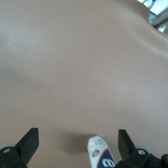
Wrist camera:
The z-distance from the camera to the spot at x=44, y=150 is 52.4 cm.
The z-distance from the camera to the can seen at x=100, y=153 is 40.9 cm.
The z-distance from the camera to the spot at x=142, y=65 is 52.3 cm.
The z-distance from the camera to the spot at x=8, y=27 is 48.6 cm.
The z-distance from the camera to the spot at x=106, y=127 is 53.2 cm.
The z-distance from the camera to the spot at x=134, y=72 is 52.3 cm.
